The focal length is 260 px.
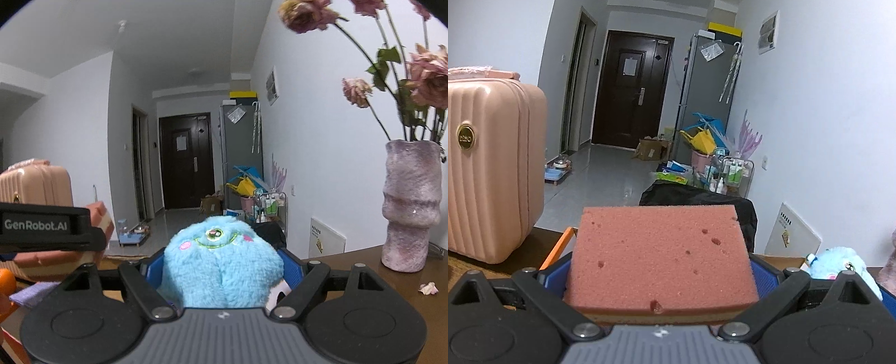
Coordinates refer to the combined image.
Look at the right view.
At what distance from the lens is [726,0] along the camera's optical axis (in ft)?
9.34

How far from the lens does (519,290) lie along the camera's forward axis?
73mm

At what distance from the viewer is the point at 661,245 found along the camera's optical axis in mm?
128

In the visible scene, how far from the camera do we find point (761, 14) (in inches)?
77.94

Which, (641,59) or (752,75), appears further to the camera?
(641,59)

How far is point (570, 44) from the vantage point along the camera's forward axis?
2.66 m

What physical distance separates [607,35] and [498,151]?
183.28 inches

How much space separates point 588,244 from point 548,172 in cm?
270.0

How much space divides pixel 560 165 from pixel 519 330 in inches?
116.26

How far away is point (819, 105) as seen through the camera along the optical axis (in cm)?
109.5

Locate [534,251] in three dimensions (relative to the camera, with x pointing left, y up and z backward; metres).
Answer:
(0.205, -0.102, -0.334)

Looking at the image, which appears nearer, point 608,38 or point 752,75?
point 752,75

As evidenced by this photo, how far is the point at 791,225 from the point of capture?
119.5cm

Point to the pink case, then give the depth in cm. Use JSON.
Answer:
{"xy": [463, 165], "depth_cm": 21.5}

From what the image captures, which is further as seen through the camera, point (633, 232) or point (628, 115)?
point (628, 115)

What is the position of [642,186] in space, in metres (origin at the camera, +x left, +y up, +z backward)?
(0.339, -0.049, -2.980)

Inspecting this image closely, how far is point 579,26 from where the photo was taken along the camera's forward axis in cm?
292.3

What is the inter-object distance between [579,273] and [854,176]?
3.345 ft
